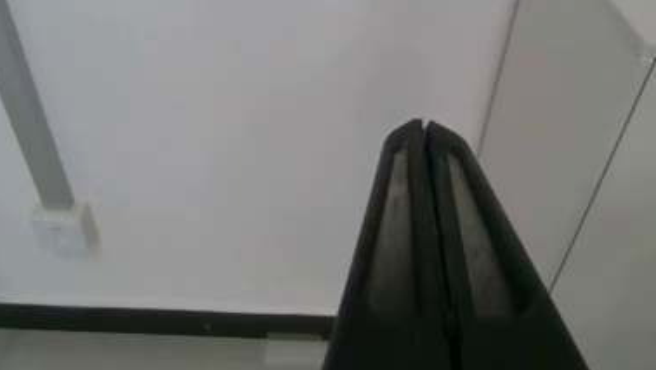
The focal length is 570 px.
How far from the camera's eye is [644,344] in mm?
530

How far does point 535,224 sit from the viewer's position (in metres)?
0.474

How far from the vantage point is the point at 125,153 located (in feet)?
2.207

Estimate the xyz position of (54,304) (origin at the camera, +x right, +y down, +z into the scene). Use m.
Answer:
(-0.387, 0.170, 0.836)

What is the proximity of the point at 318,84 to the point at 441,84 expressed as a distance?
0.135 metres

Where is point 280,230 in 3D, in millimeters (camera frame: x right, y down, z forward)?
(-61, 58, 748)

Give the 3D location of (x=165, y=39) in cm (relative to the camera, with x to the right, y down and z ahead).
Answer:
(-16.5, -15.0, 58.5)

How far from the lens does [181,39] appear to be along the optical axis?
1.917ft

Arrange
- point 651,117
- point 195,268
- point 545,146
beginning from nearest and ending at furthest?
point 651,117, point 545,146, point 195,268

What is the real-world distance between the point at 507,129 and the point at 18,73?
1.657ft

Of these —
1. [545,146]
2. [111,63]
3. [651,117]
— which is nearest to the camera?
[651,117]

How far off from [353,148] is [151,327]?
431 mm

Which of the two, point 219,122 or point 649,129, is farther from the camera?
point 219,122

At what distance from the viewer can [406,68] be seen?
0.597 m

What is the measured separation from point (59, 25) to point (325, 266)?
437 millimetres

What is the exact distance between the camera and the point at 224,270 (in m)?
0.796

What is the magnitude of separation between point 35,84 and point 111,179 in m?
0.137

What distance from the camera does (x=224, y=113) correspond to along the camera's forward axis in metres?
0.638

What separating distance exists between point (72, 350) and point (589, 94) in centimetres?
79.1

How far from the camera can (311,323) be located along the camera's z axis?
0.863 meters

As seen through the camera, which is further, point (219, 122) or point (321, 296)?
point (321, 296)

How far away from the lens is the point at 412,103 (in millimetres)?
622

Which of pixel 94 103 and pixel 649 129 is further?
pixel 94 103
